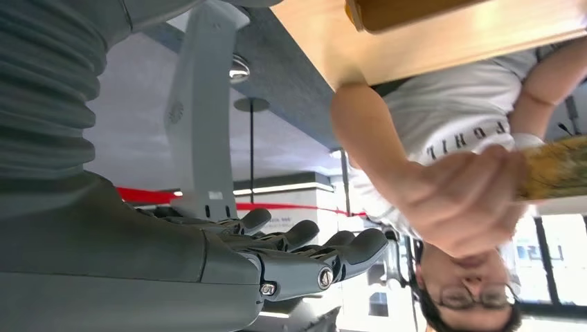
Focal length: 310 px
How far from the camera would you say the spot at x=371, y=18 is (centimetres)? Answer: 17.3cm
